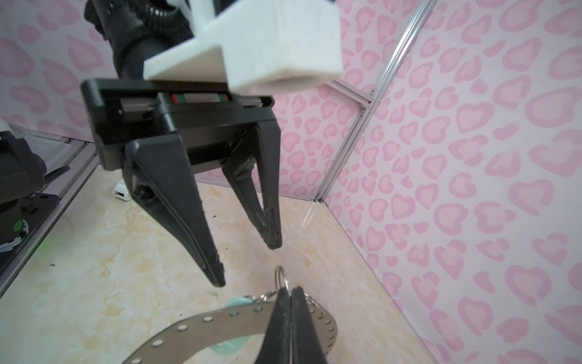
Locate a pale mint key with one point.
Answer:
(232, 345)

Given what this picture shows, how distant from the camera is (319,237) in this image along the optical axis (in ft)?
2.061

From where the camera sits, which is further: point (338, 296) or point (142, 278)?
point (338, 296)

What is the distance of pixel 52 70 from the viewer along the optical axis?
0.442 m

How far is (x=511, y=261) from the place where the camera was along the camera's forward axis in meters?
0.396

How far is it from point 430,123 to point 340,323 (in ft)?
1.759

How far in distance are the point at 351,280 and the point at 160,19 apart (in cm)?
58.3

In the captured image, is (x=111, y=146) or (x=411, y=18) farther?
(x=411, y=18)

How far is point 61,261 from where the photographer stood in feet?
0.991

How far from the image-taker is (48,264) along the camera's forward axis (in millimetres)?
294

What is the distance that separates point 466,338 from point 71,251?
0.756m

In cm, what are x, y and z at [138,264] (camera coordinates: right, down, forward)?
(-25.6, 12.9, 34.4)

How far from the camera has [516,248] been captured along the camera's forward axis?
39.3 cm

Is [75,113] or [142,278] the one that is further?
[75,113]

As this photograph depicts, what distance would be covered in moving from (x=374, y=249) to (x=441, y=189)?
252 mm

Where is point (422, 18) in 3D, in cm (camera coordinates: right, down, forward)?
(40.6, -46.9, 62.0)

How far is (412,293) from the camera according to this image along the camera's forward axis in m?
0.535

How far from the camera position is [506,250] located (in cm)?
40.6
